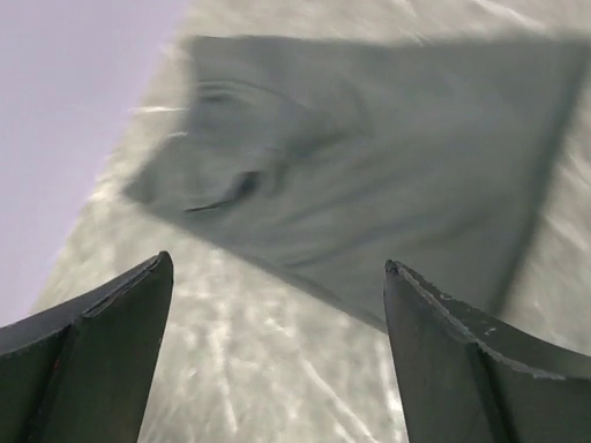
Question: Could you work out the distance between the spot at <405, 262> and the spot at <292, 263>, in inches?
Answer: 3.6 in.

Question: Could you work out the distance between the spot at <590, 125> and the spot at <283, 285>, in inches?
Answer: 9.4 in.

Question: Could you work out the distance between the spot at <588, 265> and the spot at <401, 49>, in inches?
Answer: 8.8 in.

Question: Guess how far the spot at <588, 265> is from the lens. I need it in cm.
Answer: 25.8 cm.

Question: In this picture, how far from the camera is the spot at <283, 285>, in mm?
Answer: 363 mm.

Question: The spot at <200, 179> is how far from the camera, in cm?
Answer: 44.9 cm.

